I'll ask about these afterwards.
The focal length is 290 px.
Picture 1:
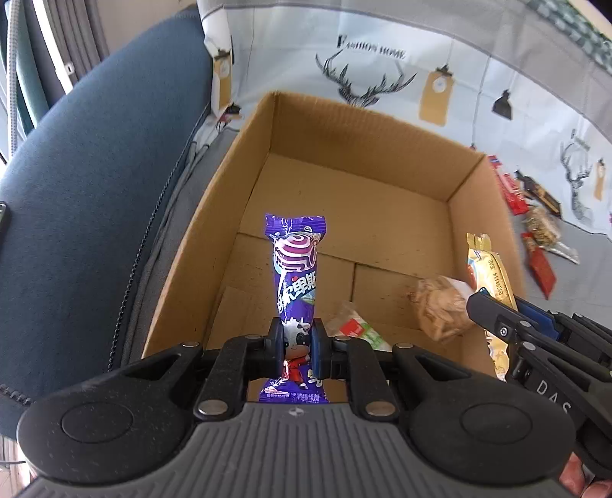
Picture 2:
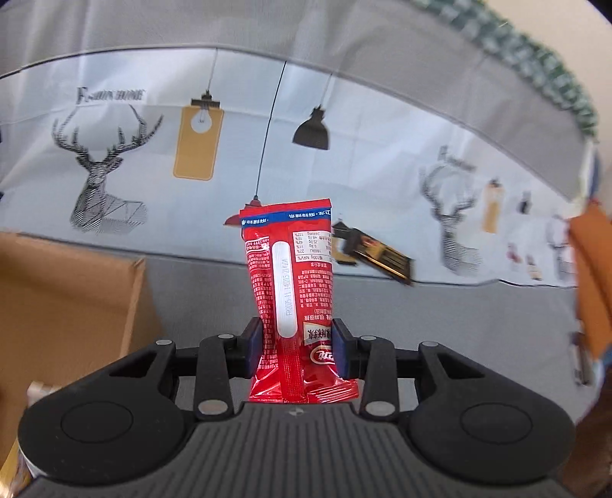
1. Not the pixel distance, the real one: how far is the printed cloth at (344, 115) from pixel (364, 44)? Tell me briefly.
Straight line: 11.8 cm.
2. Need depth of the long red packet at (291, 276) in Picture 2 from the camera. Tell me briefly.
Estimated at 15.3 cm.
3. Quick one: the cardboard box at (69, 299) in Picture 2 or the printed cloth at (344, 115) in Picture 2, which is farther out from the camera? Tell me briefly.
The more distant is the printed cloth.
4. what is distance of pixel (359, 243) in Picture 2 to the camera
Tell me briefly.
Maybe 41.1 cm.
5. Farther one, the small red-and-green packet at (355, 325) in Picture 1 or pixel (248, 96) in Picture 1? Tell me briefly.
That would be pixel (248, 96) in Picture 1.
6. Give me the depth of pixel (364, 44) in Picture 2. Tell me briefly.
About 32.3 cm from the camera.
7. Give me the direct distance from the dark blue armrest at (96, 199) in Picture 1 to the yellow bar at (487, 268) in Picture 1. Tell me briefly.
Looks like 30.5 cm.
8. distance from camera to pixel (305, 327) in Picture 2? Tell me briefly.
Maybe 14.8 cm.
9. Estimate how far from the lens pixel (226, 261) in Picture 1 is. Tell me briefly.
Close to 28.3 cm.
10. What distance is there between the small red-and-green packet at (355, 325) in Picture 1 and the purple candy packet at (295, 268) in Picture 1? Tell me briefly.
About 12.1 cm, straight-line.
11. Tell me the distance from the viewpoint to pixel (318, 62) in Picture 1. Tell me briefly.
It's about 42.3 cm away.
